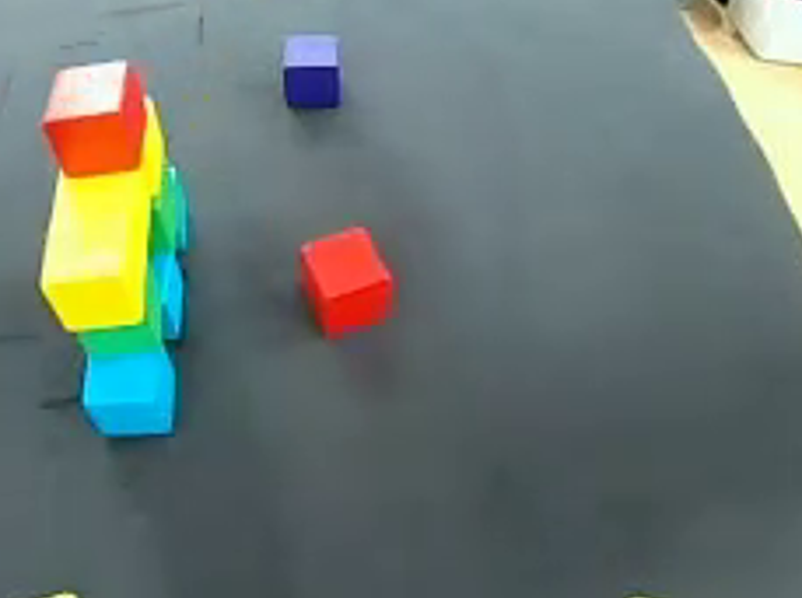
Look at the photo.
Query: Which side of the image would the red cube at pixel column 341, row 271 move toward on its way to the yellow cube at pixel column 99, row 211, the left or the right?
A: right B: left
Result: B
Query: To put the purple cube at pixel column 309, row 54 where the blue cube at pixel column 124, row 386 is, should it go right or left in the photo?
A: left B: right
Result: A
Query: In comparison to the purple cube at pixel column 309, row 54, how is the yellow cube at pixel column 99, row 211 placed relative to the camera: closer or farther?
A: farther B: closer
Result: B
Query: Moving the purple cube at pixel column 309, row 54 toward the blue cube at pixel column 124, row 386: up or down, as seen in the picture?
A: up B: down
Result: B
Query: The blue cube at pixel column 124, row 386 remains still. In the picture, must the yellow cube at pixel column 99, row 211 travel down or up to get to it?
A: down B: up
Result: A
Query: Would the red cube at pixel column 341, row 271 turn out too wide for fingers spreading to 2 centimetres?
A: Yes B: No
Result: A
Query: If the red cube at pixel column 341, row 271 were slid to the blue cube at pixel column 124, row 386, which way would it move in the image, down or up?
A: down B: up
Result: A
